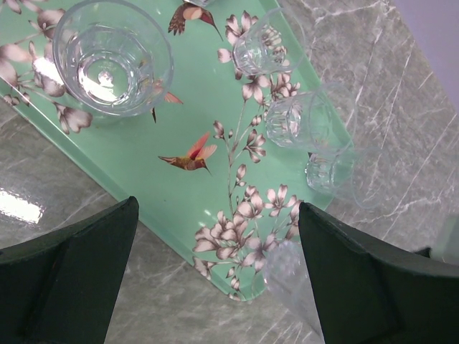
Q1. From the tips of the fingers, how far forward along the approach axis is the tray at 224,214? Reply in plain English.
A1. Moving straight along its axis, the tool tip reaches the level of the tray at 224,214 after 11 centimetres.

